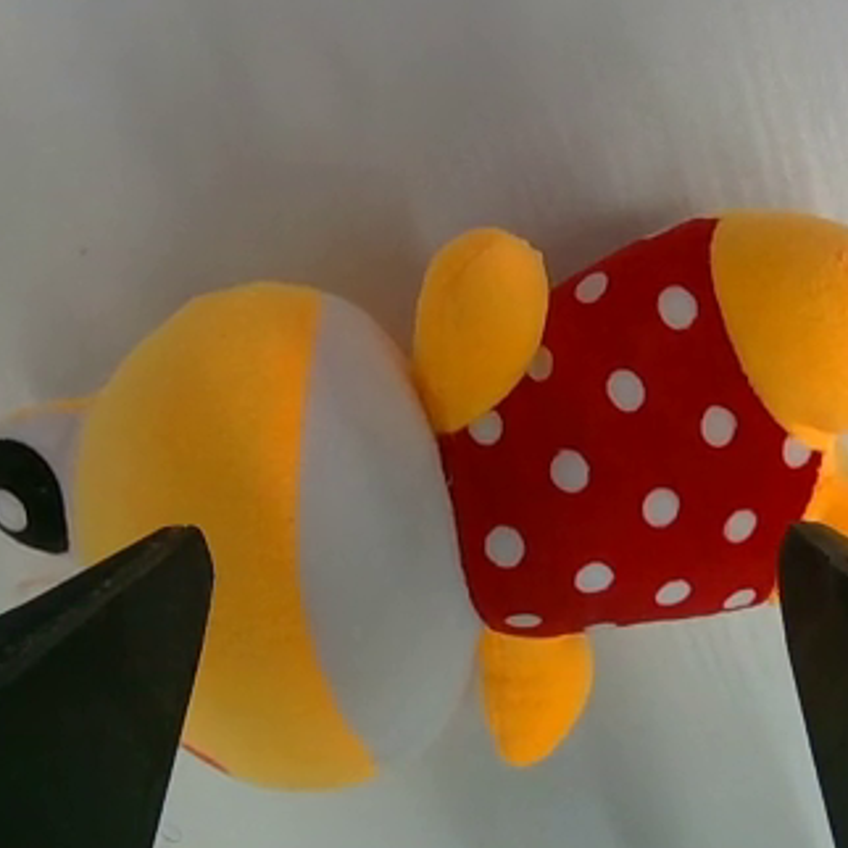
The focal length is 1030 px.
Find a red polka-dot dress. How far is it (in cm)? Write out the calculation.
Position in the image: (630, 491)
Edges: (458, 528), (754, 397)
Span in the image = √((754 − 458)² + (528 − 397)²) = 324 px
True span ≈ 6.3 cm
Distance = focal length × true span / span in the image = 1030 × 6.3 / 324 = 20.0 cm
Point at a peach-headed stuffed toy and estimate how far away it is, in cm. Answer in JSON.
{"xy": [588, 456], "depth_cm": 19.9}
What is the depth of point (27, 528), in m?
0.210
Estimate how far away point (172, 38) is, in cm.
24.5
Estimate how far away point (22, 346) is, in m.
0.266
